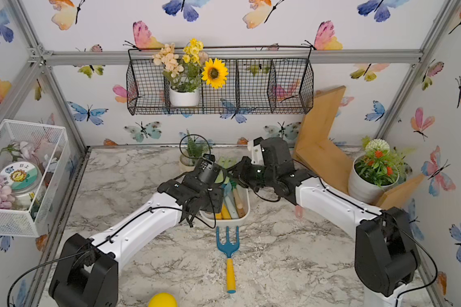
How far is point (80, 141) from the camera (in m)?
1.211
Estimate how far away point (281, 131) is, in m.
1.224
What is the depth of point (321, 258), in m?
0.944
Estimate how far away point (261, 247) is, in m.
0.960
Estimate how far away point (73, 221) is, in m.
1.023
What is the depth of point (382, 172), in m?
0.849
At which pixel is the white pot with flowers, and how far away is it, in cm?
(183, 71), 87.5 cm
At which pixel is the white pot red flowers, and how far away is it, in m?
(379, 168), 0.841 m
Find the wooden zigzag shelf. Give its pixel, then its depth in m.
(330, 162), 1.089 m
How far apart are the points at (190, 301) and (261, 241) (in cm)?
28.6
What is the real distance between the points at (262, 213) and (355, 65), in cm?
57.5
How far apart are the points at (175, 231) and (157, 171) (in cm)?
27.2
